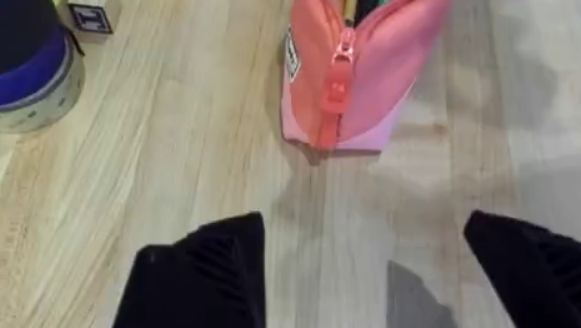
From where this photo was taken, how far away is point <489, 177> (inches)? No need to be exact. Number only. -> 14
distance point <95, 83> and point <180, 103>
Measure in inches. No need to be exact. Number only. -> 3
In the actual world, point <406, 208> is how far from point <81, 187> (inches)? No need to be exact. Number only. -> 9
